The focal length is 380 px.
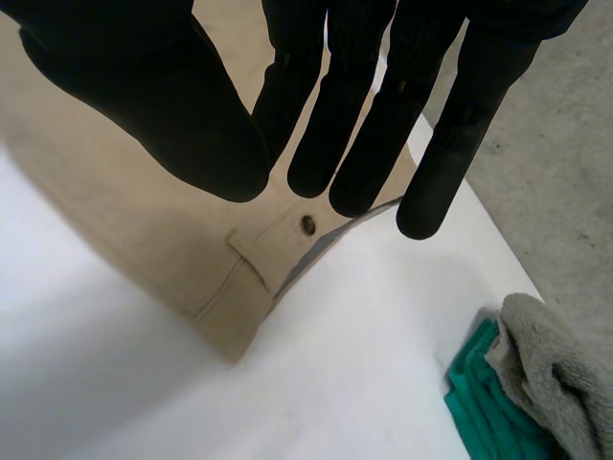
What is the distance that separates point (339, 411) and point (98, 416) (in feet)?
0.54

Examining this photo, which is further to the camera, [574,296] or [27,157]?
[574,296]

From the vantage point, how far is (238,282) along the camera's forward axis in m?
0.28

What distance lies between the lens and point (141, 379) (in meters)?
0.21

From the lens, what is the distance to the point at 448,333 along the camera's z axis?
418 mm

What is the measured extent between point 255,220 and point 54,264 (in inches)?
5.89

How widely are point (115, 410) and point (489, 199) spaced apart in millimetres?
677

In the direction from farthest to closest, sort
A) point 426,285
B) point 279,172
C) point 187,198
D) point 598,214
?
1. point 598,214
2. point 426,285
3. point 279,172
4. point 187,198

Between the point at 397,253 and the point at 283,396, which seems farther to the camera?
the point at 397,253

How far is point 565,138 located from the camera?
1.961ft

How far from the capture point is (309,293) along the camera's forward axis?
32.2 cm

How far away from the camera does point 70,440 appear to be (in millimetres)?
184

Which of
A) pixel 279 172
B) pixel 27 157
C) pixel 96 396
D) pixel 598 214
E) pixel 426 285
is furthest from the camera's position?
pixel 598 214

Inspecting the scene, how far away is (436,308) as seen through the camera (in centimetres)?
42.8

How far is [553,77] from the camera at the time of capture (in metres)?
0.59

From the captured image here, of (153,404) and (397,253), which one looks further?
(397,253)

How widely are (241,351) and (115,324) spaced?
84 mm

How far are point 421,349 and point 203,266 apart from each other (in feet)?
0.78

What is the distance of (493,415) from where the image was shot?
0.33 metres

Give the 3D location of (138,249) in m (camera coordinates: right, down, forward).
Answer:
(-0.110, 0.015, 0.251)

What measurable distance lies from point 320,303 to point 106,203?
0.599 feet

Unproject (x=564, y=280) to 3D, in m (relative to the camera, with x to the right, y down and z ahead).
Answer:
(0.446, 0.091, 0.637)

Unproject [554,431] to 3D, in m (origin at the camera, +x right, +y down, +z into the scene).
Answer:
(0.184, 0.150, 0.274)
